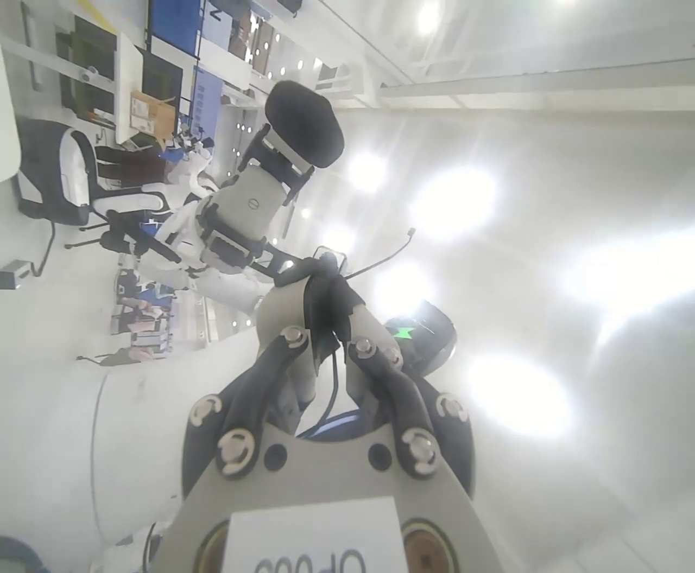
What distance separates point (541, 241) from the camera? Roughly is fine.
3.1 metres

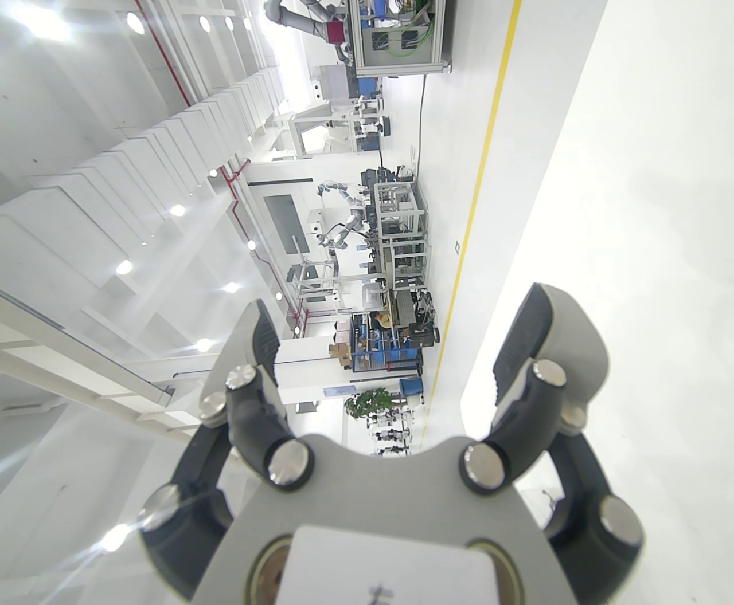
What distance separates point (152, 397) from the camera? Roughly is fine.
3.2 metres

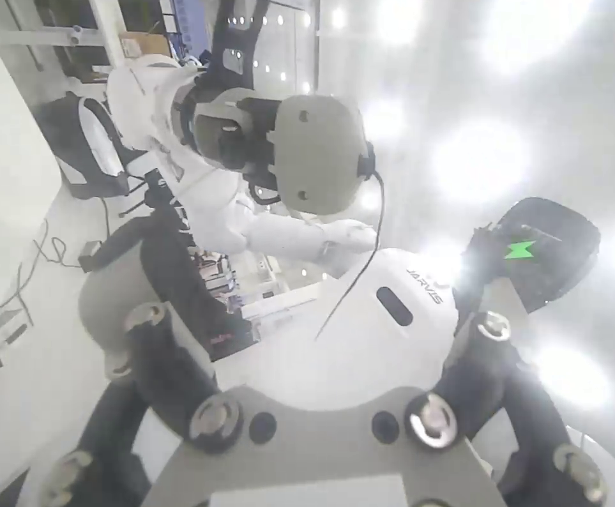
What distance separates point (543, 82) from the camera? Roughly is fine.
2.8 metres

